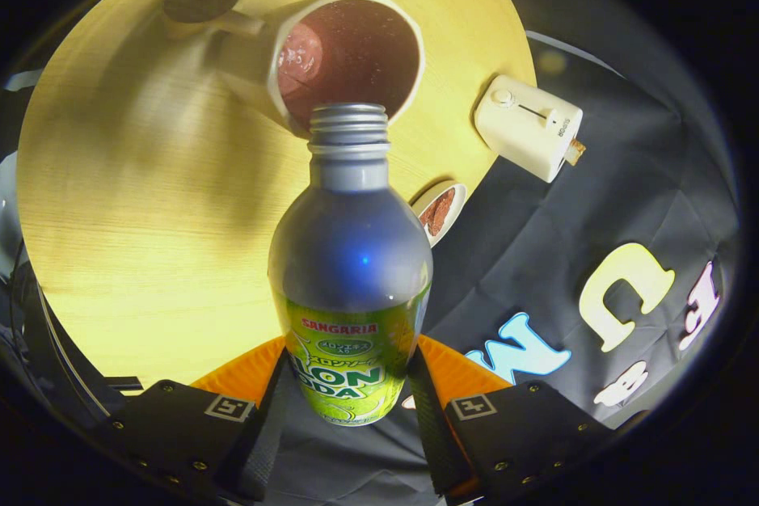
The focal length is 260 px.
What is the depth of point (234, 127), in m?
0.188
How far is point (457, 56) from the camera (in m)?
0.268
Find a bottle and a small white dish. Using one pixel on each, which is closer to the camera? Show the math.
Bottle: at (350, 249), depth ≈ 7.9 cm
Small white dish: at (440, 188), depth ≈ 42.5 cm
Comparison: 7.9 < 42.5
Closer: bottle
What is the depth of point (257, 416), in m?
0.066
